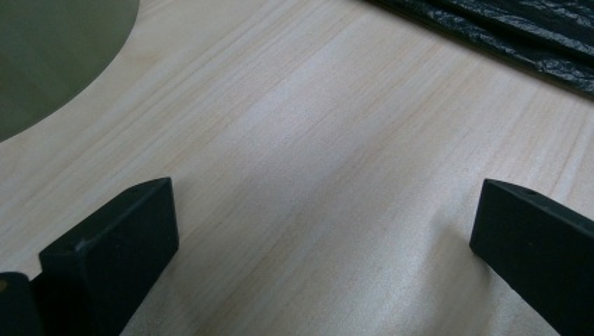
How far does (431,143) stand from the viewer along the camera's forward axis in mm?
115

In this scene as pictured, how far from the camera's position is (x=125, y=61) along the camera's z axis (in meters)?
0.133

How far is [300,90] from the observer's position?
0.125 m

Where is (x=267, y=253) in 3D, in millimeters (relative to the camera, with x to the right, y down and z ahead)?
(-9, 27, 96)

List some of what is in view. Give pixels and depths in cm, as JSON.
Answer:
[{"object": "bag", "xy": [520, 37], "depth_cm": 13.5}]

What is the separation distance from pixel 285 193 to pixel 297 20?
0.089 metres

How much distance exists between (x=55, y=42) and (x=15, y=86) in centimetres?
2.0

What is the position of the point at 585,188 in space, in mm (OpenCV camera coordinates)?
(103, 7, 106)

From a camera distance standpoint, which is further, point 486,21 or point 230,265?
point 486,21

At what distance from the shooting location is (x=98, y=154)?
0.366ft

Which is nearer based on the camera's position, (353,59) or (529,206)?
(529,206)

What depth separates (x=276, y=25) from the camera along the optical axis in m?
0.143

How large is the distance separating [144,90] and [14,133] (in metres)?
0.050

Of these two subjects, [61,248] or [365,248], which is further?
[365,248]

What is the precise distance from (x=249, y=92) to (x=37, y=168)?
3.25 inches

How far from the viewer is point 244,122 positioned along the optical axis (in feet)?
0.388

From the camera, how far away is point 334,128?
11.7 cm

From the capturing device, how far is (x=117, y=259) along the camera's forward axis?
0.200 feet
